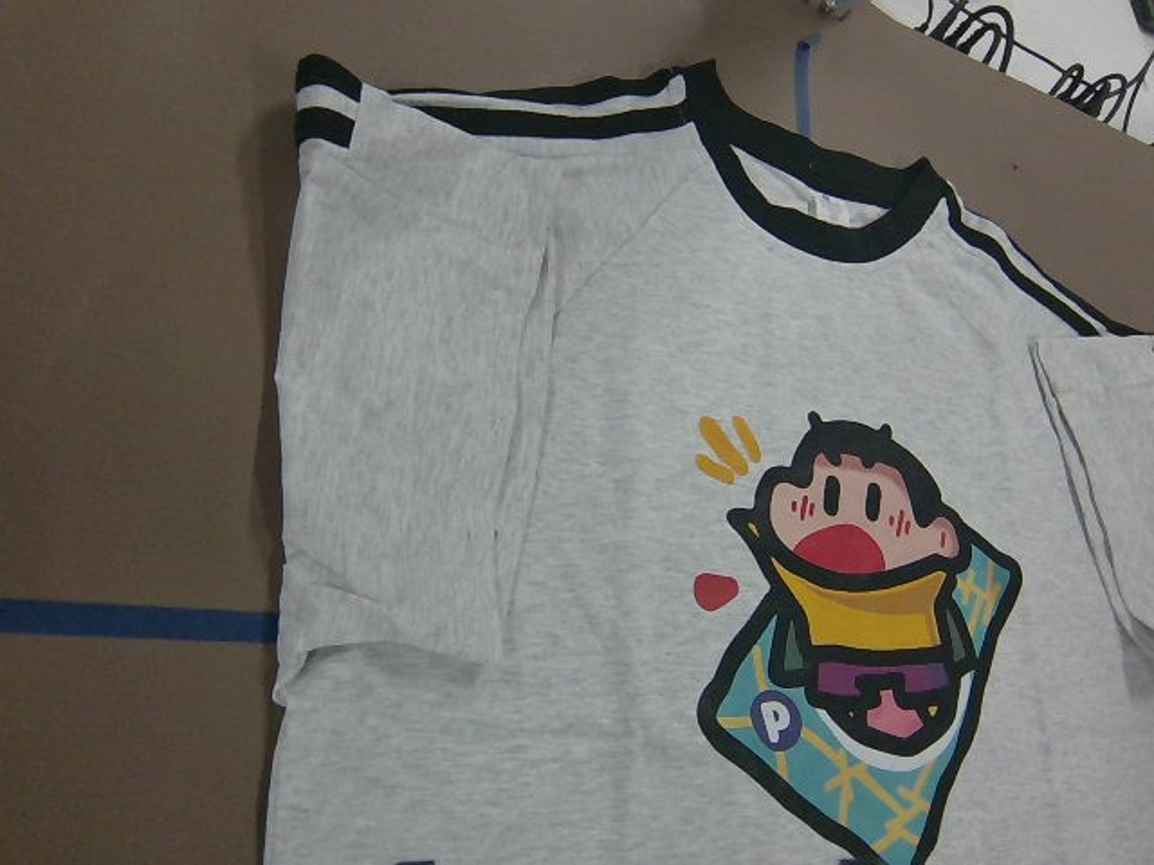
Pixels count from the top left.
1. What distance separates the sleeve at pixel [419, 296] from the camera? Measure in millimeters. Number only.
338
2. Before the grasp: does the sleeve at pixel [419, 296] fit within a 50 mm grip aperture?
no
